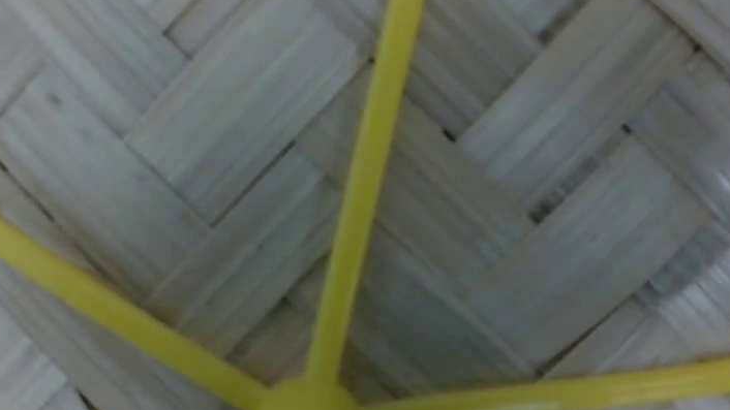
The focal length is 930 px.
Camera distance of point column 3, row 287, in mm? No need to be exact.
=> 121 millimetres.
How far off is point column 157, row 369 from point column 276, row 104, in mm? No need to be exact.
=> 38 millimetres.
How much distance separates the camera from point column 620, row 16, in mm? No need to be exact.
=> 115 millimetres.
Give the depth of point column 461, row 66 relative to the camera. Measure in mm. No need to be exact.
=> 116 millimetres.
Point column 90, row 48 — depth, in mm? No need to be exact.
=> 117 millimetres.
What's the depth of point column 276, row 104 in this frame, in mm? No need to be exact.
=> 116 millimetres.
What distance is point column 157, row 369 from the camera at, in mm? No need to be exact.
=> 119 millimetres.
